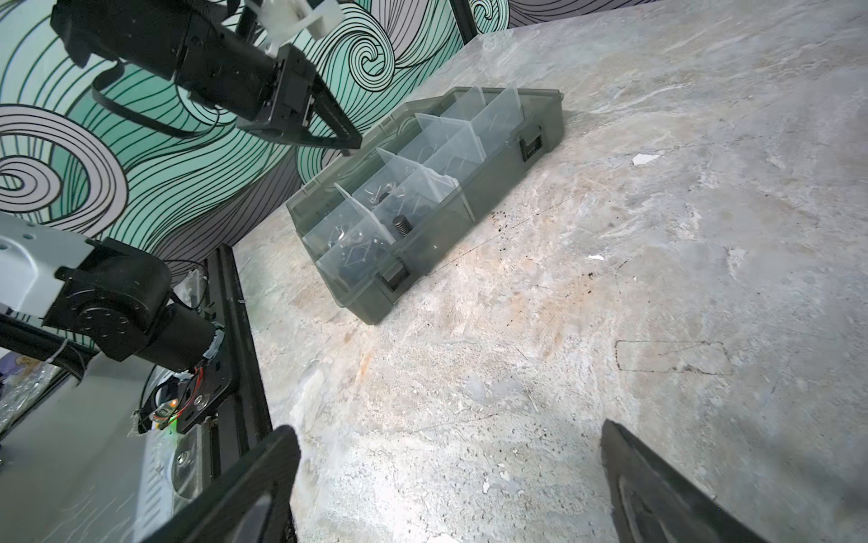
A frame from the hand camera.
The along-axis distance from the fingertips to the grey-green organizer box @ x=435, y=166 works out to 28 cm.
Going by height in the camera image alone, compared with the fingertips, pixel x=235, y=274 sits higher.
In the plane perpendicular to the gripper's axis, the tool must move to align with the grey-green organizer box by 1 cm left and 3 cm up.
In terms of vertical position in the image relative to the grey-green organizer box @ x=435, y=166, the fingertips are further down.
